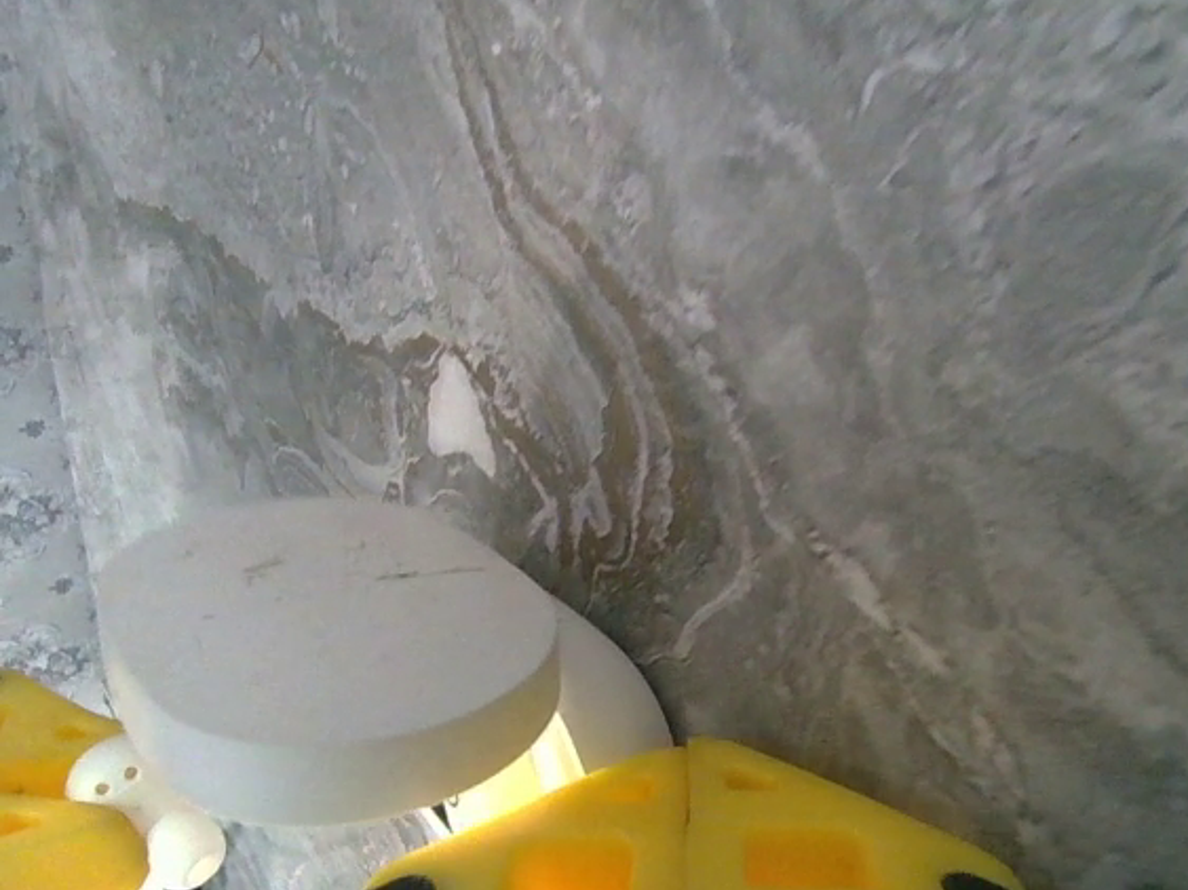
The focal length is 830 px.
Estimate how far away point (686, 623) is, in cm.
9.8
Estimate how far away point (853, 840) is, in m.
0.070
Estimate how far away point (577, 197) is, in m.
0.100
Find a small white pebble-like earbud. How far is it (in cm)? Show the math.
Location: (184, 842)
Opposite edges: (85, 753), (210, 879)
Apparent size = √((210 − 85)² + (879 − 753)²) = 177 px
True size ≈ 2.8 cm
Distance from the camera = focal length × true size ÷ apparent size = 830 × 2.8 ÷ 177 = 13.1 cm
